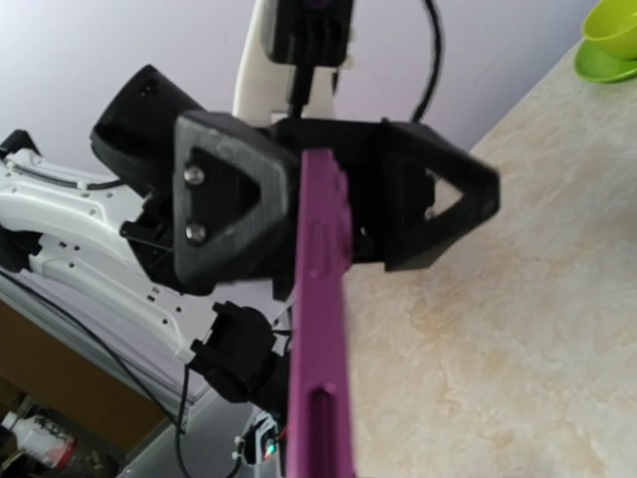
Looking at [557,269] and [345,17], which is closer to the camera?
[345,17]

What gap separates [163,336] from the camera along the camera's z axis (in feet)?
1.611

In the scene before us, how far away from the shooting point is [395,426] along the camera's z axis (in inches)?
17.30

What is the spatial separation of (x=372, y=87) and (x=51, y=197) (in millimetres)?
442

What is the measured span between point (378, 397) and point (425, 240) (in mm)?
321

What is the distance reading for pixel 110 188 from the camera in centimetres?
37.4

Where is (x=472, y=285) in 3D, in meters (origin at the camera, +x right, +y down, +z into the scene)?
(0.156, 0.045, 0.486)

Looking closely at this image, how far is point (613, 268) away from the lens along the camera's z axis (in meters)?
0.363

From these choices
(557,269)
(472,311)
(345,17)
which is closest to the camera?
(345,17)

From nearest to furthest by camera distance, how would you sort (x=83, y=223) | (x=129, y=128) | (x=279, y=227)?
(x=279, y=227) → (x=129, y=128) → (x=83, y=223)

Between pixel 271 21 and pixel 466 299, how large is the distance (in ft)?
1.171

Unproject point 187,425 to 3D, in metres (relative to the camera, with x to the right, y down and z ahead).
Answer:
(-0.202, 0.298, 0.773)

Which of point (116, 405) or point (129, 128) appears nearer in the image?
point (129, 128)

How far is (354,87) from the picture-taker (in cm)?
66.2

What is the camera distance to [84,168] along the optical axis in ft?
2.163

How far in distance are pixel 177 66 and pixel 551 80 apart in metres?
0.484

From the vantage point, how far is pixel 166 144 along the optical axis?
268mm

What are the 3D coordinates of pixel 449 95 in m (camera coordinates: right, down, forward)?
(0.189, -0.201, 0.680)

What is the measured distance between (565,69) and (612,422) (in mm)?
477

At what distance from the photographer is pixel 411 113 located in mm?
684

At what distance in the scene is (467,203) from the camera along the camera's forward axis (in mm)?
176

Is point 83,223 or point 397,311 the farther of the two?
point 397,311

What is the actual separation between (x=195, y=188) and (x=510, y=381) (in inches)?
12.01
